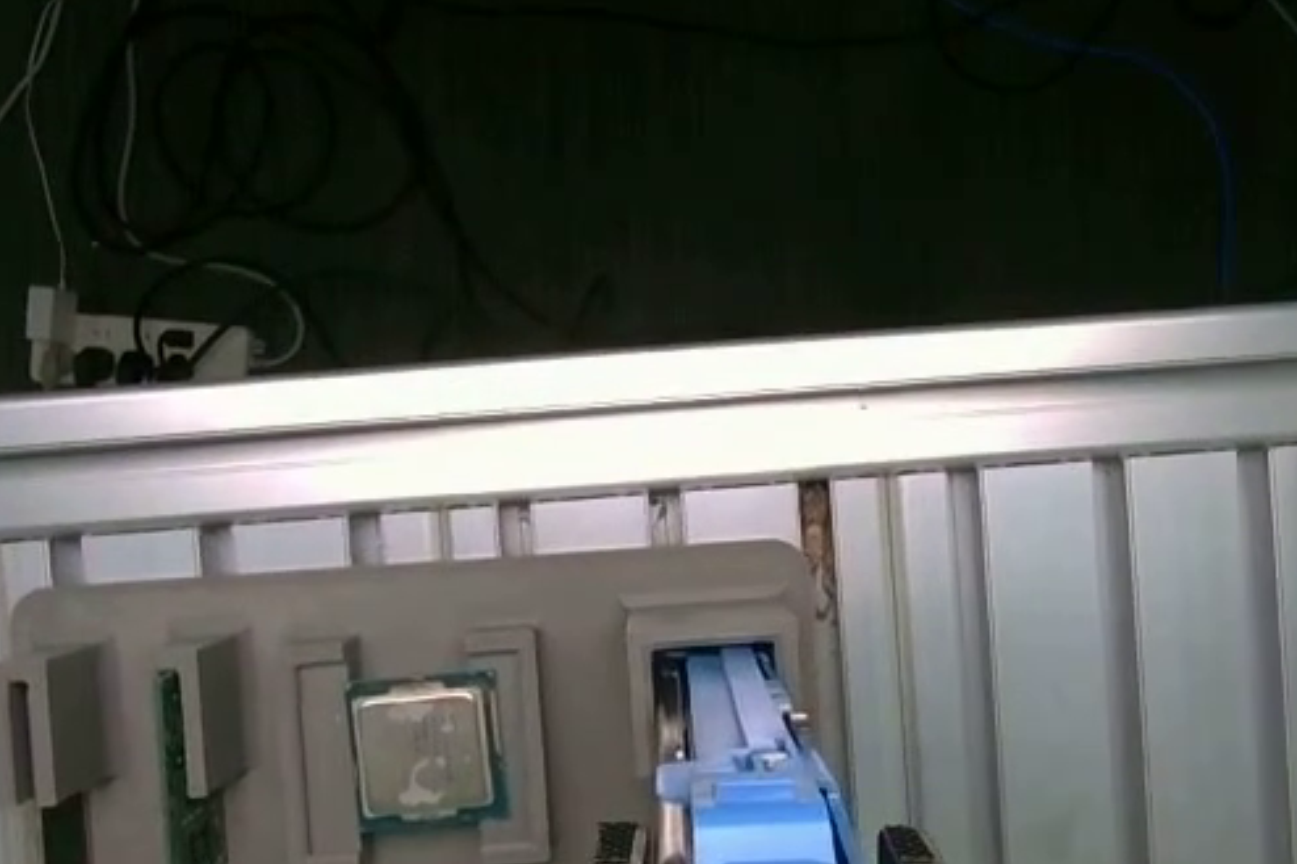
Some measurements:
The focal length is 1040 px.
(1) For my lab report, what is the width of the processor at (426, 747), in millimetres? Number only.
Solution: 36
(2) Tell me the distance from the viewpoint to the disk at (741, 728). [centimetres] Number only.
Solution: 17.8
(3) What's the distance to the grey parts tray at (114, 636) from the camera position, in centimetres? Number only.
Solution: 26.5
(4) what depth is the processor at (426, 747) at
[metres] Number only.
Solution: 0.255
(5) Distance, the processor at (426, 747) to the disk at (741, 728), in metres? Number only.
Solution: 0.109
